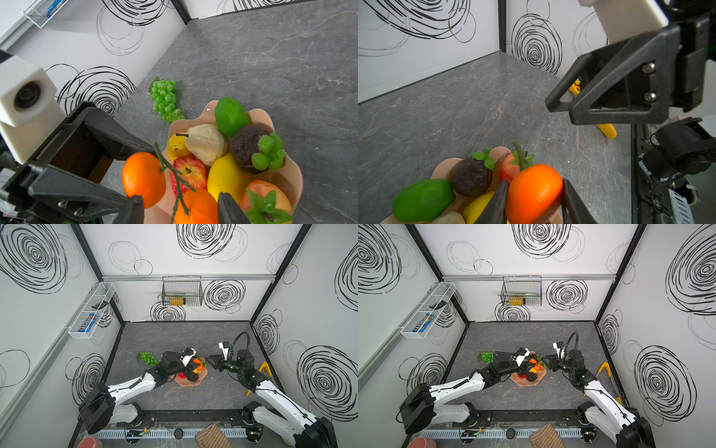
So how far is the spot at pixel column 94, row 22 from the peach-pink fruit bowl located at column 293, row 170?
approx. 73.6 cm
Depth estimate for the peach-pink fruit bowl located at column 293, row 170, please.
approx. 20.7 cm
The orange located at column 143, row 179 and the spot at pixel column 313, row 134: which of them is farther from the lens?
the spot at pixel column 313, row 134
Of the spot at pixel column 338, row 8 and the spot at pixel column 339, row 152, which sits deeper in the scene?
the spot at pixel column 338, row 8
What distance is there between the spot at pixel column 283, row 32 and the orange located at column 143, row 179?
approx. 46.5 cm
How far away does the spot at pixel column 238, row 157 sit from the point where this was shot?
approx. 23.7 cm
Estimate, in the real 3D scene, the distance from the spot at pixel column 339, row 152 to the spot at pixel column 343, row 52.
approx. 18.5 cm
